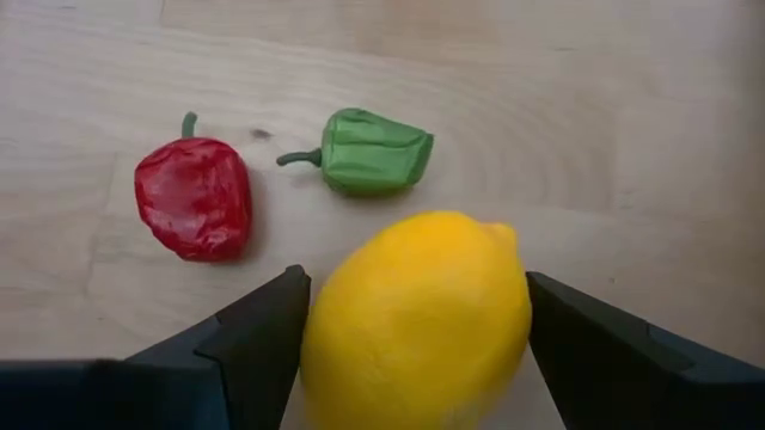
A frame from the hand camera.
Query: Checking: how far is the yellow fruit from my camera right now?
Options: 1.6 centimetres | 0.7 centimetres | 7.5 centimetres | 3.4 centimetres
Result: 7.5 centimetres
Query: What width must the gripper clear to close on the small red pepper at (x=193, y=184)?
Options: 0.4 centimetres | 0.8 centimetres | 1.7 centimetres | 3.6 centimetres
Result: 3.6 centimetres
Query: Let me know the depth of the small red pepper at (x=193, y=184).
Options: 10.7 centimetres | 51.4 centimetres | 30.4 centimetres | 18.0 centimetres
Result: 10.7 centimetres
